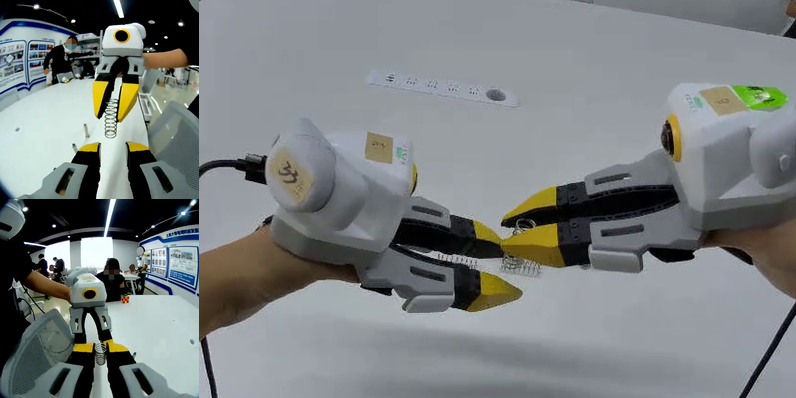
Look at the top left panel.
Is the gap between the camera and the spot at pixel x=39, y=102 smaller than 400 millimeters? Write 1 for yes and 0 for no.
0

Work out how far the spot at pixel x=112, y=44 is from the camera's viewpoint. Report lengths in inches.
5.3

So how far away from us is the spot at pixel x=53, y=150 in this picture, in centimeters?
23.6

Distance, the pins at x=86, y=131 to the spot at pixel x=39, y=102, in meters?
0.578

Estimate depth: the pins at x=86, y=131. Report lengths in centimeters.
28.8

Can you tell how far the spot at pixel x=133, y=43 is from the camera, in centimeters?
12.2

